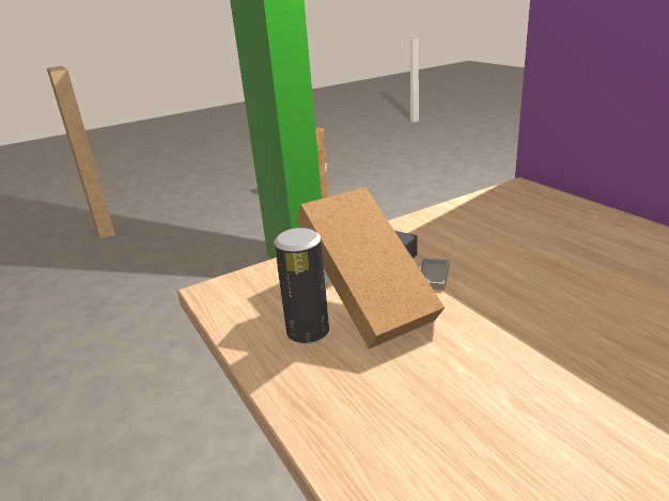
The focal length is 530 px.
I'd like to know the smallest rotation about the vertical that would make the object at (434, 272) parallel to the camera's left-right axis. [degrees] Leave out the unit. 73
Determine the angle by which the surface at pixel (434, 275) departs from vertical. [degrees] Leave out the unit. 90
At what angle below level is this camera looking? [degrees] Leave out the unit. 28
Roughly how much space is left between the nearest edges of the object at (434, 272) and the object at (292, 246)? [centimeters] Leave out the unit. 14.4
